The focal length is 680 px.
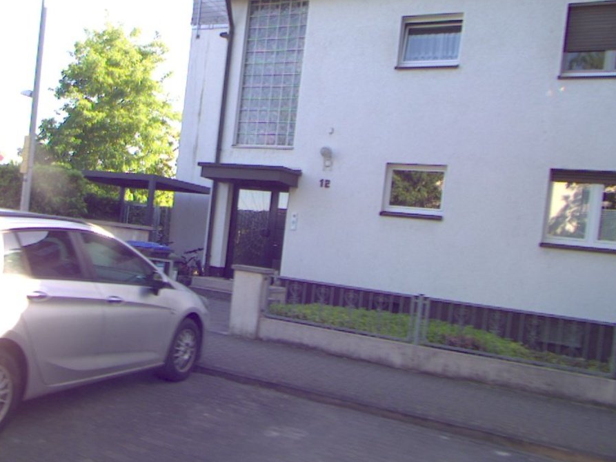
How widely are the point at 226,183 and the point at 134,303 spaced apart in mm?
9604

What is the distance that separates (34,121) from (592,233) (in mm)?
9593

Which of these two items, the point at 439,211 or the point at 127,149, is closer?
the point at 439,211

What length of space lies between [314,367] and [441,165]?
664 centimetres

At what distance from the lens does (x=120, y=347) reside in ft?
17.8

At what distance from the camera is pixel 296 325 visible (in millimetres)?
11000

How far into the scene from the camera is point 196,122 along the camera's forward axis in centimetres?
1822

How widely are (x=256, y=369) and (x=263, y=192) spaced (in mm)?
8071

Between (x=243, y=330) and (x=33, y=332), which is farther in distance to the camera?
(x=243, y=330)

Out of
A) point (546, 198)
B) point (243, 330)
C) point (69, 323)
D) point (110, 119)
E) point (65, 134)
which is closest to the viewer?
point (69, 323)

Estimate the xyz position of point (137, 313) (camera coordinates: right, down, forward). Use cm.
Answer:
(-144, 67, 560)

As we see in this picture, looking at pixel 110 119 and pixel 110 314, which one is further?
pixel 110 119

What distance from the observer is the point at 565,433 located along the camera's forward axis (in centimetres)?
639

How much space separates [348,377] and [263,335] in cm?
191

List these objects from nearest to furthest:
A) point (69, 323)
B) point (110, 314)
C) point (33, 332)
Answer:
point (33, 332) < point (69, 323) < point (110, 314)

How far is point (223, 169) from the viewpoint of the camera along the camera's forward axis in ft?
46.0

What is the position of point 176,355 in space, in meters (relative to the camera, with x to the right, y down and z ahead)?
(-1.27, 1.15, 6.44)

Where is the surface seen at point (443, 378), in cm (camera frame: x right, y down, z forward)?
(151, 164, 823)

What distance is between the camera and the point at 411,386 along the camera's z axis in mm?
7471

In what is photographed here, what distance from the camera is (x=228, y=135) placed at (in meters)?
15.1

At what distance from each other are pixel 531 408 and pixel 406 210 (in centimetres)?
691

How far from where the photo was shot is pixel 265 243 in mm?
14850

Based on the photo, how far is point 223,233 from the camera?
15027mm
